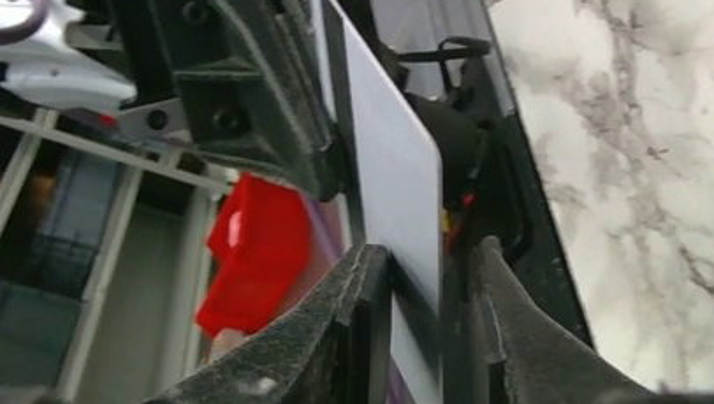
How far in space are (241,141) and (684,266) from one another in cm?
20.3

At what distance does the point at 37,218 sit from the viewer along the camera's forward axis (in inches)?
99.17

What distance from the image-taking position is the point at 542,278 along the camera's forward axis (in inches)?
16.19

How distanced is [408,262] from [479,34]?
482 millimetres

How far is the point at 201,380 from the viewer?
0.09 meters

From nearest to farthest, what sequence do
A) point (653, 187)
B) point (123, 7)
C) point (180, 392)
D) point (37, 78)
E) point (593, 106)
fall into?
point (180, 392), point (123, 7), point (653, 187), point (593, 106), point (37, 78)

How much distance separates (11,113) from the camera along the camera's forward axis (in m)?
0.55

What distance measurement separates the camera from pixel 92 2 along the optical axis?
0.990ft

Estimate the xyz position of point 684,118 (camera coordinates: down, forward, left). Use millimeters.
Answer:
(-39, 336, -152)

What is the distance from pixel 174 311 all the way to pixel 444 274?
247.6 centimetres

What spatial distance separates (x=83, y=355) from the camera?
231.0 cm

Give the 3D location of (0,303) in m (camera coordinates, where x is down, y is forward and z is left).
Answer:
(0.286, 2.343, 1.008)

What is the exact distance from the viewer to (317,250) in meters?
0.80

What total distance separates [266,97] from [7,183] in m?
2.55

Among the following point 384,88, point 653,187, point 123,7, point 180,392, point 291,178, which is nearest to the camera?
point 180,392

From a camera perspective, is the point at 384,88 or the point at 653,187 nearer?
the point at 384,88

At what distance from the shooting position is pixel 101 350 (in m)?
2.36

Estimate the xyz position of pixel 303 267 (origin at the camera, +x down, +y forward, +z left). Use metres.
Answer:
(0.069, 0.832, 0.054)

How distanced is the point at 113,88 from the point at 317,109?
382 mm

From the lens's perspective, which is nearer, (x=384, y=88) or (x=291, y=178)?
(x=384, y=88)

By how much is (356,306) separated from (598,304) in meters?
0.28

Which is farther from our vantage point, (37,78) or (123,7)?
(37,78)

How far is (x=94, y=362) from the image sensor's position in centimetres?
233.0
